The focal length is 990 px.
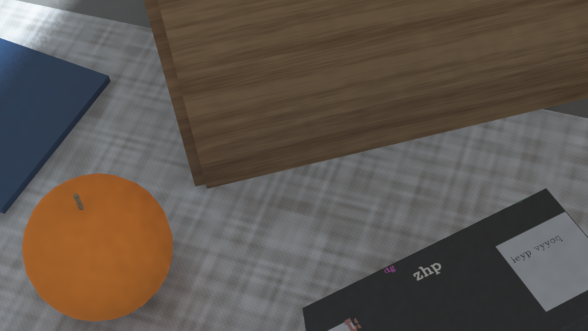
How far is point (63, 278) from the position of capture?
0.458m

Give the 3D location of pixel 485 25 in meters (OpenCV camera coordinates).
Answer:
(0.097, -0.070, 0.499)

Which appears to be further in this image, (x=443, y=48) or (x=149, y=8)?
(x=443, y=48)

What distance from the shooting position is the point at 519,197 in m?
0.528

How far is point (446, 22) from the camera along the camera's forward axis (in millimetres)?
490

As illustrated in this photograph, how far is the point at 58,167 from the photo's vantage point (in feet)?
1.861

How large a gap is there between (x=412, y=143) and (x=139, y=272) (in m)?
0.178

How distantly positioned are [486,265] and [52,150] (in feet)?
0.901

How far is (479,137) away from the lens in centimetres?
55.5

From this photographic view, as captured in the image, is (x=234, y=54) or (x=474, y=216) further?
(x=474, y=216)

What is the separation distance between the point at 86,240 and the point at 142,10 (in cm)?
22.9

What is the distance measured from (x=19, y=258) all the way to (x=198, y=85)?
0.466 ft

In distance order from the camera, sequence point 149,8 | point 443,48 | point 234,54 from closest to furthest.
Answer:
point 149,8, point 234,54, point 443,48

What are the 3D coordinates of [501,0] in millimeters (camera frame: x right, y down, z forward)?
(102, -81, 488)

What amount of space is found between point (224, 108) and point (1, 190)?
5.71 inches

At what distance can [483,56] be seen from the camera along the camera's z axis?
20.35 inches

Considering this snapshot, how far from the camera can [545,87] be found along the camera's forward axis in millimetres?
549

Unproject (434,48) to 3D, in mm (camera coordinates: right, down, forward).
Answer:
(71, -59, 503)

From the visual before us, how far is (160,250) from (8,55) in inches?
8.41

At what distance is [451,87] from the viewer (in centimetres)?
53.0

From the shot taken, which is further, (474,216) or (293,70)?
(474,216)

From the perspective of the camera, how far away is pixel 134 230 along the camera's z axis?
0.465 metres

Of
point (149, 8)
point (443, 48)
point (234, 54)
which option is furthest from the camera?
point (443, 48)
